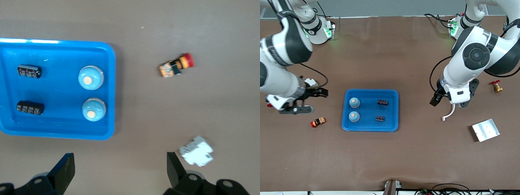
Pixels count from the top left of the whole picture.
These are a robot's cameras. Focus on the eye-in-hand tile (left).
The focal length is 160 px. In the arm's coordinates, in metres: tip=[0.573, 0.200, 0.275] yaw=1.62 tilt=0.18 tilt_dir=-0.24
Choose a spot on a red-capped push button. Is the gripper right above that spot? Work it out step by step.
Red-capped push button: pixel (176, 66)
Spot straight below the gripper: (131, 91)
Gap right in the image ≈ 0.111 m
Gap up in the image ≈ 0.068 m
Image right, in the arm's axes = (cos(yaw), sin(yaw)) = (cos(1.62), sin(1.62)) = (-0.049, 0.999)
Image up, in the arm's axes = (-sin(yaw), cos(yaw)) = (-0.999, -0.049)
Move = gap right · image right + gap up · image up = 0.111 · (-0.049, 0.999) + 0.068 · (-0.999, -0.049) = (-0.073, 0.108) m
Target = tip + move = (0.573, 0.200) + (-0.073, 0.108) = (0.500, 0.308) m
Distance to move = √((-0.073)² + 0.108²) = 0.130 m
Lined up (within 0.02 m)? 0.130 ≥ 0.02, so no
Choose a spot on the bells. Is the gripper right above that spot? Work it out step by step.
Bells: pixel (90, 77)
Spot straight below the gripper: (131, 91)
Gap right in the image ≈ -0.095 m
Gap up in the image ≈ 0.045 m
Image right, in the arm's axes = (cos(yaw), sin(yaw)) = (cos(1.62), sin(1.62)) = (-0.049, 0.999)
Image up, in the arm's axes = (-sin(yaw), cos(yaw)) = (-0.999, -0.049)
Move = gap right · image right + gap up · image up = -0.095 · (-0.049, 0.999) + 0.045 · (-0.999, -0.049) = (-0.040, -0.097) m
Target = tip + move = (0.573, 0.200) + (-0.040, -0.097) = (0.533, 0.103) m
Distance to move = √((-0.040)² + (-0.097)²) = 0.105 m
Lined up (within 0.02 m)? 0.105 ≥ 0.02, so no
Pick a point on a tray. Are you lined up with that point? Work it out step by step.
Tray: pixel (110, 48)
Spot straight below the gripper: (131, 91)
Gap right in the image ≈ -0.046 m
Gap up in the image ≈ 0.110 m
Image right, in the arm's axes = (cos(yaw), sin(yaw)) = (cos(1.62), sin(1.62)) = (-0.049, 0.999)
Image up, in the arm's axes = (-sin(yaw), cos(yaw)) = (-0.999, -0.049)
Move = gap right · image right + gap up · image up = -0.046 · (-0.049, 0.999) + 0.110 · (-0.999, -0.049) = (-0.108, -0.051) m
Target = tip + move = (0.573, 0.200) + (-0.108, -0.051) = (0.465, 0.149) m
Distance to move = √((-0.108)² + (-0.051)²) = 0.119 m
Lined up (within 0.02 m)? 0.119 ≥ 0.02, so no
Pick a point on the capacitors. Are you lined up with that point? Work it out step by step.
Capacitors: pixel (29, 72)
Spot straight below the gripper: (131, 91)
Gap right in the image ≈ -0.252 m
Gap up in the image ≈ 0.057 m
Image right, in the arm's axes = (cos(yaw), sin(yaw)) = (cos(1.62), sin(1.62)) = (-0.049, 0.999)
Image up, in the arm's axes = (-sin(yaw), cos(yaw)) = (-0.999, -0.049)
Move = gap right · image right + gap up · image up = -0.252 · (-0.049, 0.999) + 0.057 · (-0.999, -0.049) = (-0.045, -0.255) m
Target = tip + move = (0.573, 0.200) + (-0.045, -0.255) = (0.528, -0.055) m
Distance to move = √((-0.045)² + (-0.255)²) = 0.259 m
Lined up (within 0.02 m)? 0.259 ≥ 0.02, so no
